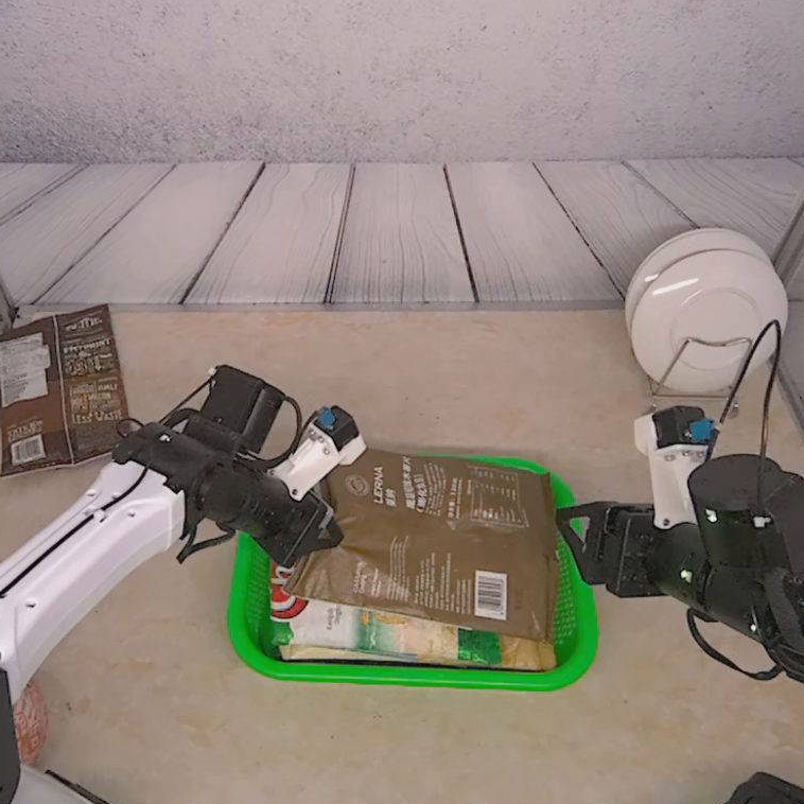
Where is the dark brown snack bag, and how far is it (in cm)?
(67, 356), 115.5 cm
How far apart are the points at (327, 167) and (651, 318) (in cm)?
47.4
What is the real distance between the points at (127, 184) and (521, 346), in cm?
61.1
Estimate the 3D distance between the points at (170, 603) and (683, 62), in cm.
89.1
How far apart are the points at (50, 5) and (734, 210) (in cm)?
94.1
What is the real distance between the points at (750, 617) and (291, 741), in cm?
50.1
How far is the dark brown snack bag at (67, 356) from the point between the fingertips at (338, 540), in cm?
55.3
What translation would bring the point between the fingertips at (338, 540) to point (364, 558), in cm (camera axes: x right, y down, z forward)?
2.6, 1.7, -0.4
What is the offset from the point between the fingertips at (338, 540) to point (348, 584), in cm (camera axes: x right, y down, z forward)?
1.0, 4.4, -0.4
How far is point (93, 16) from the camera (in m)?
0.931
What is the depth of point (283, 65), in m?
0.975
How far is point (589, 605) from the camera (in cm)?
83.1
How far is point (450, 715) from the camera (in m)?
0.843
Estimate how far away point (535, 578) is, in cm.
82.4
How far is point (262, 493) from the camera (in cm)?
70.6
